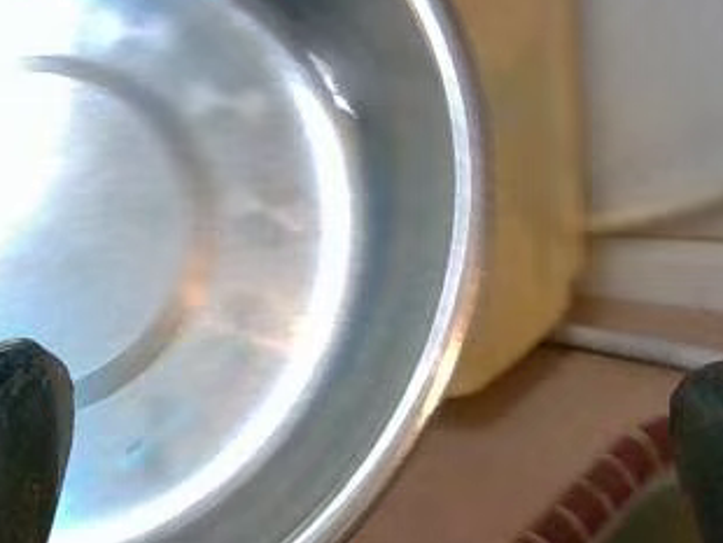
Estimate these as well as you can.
Operator: What's the distance from my viewpoint to the steel bowl at pixel column 17, row 227? [centimeters] Format: JSON
Robot: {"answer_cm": 16.1}
Operator: How far is pixel column 579, row 152 from me, looking through this camera? [centimeters] Format: JSON
Robot: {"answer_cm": 46.5}
Operator: Pixel column 528, row 364 and pixel column 101, row 85: which of them is farther from the lens? Format: JSON
Robot: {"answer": "pixel column 528, row 364"}
